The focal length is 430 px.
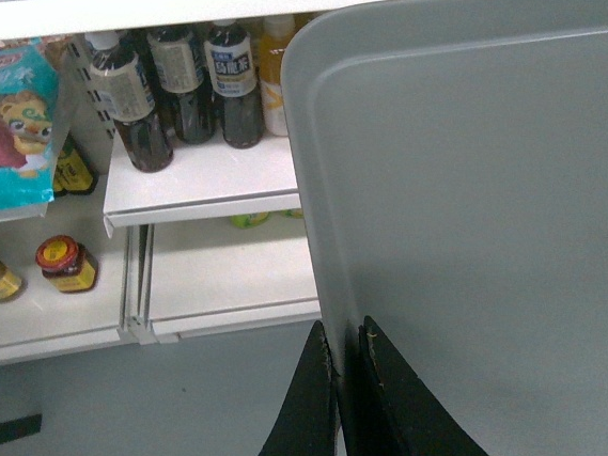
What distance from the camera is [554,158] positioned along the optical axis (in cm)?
13.1

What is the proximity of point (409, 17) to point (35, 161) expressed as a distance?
563 millimetres

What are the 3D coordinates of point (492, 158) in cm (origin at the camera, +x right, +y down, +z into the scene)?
(5.7, -2.1, 13.1)

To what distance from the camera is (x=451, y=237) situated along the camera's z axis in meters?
0.116

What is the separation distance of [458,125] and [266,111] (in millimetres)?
553

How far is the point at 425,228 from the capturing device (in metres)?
0.118

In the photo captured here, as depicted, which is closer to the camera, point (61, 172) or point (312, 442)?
point (312, 442)

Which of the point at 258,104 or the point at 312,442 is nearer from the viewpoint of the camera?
the point at 312,442

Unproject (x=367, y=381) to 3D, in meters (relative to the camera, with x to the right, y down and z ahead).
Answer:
(0.012, 0.031, 0.084)

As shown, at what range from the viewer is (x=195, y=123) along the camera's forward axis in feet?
2.169

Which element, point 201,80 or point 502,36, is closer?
point 502,36

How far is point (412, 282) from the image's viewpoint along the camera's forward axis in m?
0.109

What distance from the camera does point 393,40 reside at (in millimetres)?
147

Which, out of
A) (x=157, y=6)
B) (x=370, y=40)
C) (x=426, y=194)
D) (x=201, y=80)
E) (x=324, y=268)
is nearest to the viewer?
(x=324, y=268)

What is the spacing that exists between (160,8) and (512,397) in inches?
16.41

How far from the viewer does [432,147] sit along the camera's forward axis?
5.27 inches

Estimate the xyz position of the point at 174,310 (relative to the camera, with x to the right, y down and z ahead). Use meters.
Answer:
(-0.246, 0.156, 0.812)

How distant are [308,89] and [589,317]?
0.104 metres

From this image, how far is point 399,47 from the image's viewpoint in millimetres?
149

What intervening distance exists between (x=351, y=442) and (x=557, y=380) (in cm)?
5.2

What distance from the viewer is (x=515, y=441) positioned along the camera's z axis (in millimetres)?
92

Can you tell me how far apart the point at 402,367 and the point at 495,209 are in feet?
0.209

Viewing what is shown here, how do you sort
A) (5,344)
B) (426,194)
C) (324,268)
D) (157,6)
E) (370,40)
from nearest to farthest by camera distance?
(324,268) < (426,194) < (370,40) < (157,6) < (5,344)
